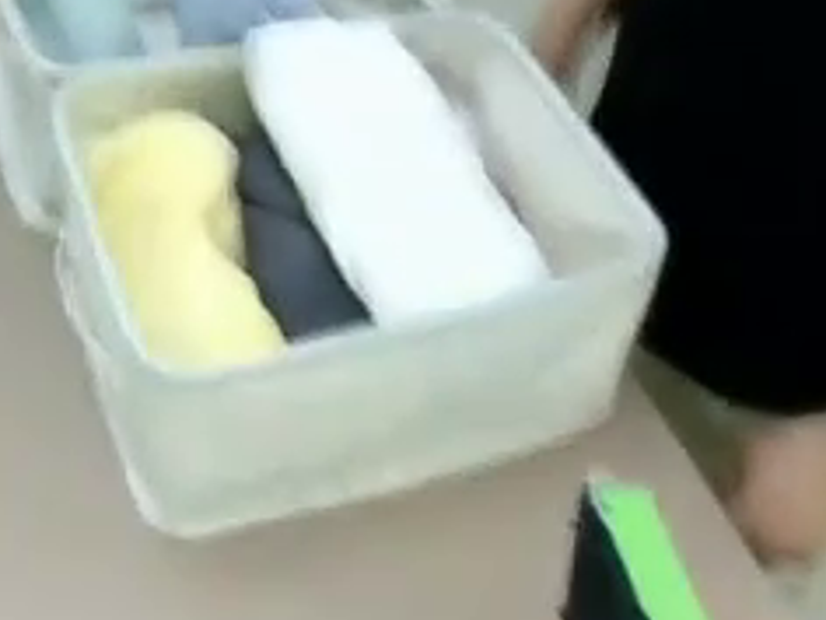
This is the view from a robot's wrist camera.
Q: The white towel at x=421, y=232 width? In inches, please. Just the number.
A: 3.8
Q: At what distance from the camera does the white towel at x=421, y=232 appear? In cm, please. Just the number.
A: 63.0
